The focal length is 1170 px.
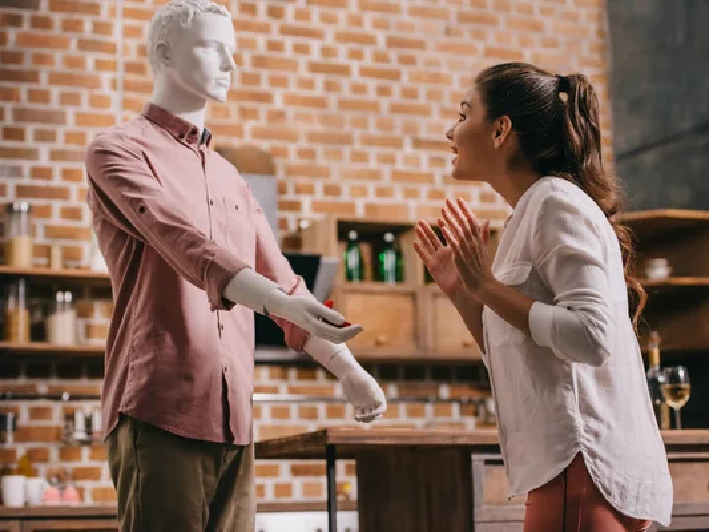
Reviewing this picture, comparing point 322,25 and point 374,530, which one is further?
point 322,25

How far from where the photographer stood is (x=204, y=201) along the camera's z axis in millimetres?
1993

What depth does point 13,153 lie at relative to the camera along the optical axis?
4.89 m

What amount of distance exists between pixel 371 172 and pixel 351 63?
531mm

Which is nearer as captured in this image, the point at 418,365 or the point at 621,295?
the point at 621,295

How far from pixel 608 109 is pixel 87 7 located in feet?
8.71

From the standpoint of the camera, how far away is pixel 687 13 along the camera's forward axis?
18.0 ft

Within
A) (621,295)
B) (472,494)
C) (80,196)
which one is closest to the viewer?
(621,295)

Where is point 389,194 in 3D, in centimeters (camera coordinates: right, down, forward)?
(16, -33, 551)

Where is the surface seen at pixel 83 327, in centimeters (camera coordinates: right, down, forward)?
(-113, 26, 486)

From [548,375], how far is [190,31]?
928mm

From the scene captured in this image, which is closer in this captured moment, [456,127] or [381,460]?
[456,127]

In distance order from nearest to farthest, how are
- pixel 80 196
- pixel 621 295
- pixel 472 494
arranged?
pixel 621 295
pixel 472 494
pixel 80 196

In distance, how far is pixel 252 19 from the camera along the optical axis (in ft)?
17.7

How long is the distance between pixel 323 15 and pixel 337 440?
136 inches

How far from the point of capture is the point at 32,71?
196 inches

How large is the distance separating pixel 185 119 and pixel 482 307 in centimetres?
64

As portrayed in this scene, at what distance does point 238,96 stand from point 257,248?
10.6 ft

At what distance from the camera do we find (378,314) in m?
5.03

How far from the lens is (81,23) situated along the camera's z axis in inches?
200

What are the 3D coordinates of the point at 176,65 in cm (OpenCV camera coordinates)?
(-32, -36, 209)

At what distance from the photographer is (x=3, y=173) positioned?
4.86 metres

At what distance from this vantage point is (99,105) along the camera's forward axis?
5049mm
